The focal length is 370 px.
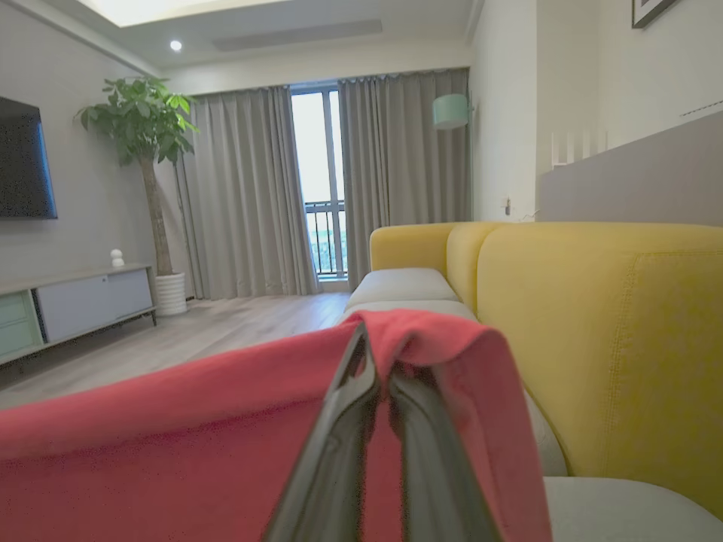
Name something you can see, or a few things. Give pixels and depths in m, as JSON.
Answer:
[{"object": "rounded yellow backrest", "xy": [636, 338], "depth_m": 0.505}]

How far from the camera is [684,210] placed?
2.528ft

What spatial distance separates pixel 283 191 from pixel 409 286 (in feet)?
7.515

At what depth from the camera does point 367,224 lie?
3.768 meters

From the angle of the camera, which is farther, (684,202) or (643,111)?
(643,111)

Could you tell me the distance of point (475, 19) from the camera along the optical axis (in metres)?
3.036

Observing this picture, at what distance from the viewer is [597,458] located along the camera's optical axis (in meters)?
0.552

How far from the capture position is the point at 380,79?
361.2 cm

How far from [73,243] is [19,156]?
2.113 feet

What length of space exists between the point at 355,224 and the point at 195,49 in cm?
212.5

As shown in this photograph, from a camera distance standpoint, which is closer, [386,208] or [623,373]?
[623,373]

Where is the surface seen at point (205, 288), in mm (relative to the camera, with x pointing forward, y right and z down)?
(4044, -1667, 194)

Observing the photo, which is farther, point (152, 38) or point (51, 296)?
point (152, 38)

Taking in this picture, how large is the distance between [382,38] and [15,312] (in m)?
3.401

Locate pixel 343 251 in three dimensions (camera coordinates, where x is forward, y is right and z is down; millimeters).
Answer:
(3976, -184, -207)

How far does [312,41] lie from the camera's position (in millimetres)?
3512

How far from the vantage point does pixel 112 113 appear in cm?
299.9

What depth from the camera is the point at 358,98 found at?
3661mm
